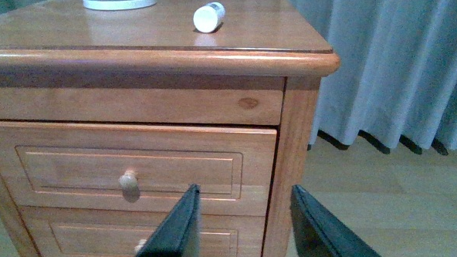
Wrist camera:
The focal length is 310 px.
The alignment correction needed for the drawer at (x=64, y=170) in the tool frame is 217 mm to the left and 187 mm down.
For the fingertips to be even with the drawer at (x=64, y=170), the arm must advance 252 mm.
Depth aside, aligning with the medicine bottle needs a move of 19 mm to the left and 3 mm up.
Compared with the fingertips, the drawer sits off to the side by 217 mm to the left.
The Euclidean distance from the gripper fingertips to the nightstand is 287 mm.
